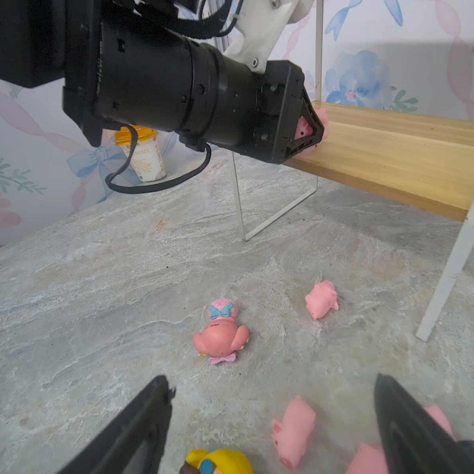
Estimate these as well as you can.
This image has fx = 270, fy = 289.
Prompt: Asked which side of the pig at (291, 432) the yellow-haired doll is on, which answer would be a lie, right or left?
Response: right

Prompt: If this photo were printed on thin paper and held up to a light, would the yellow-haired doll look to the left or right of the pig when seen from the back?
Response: right

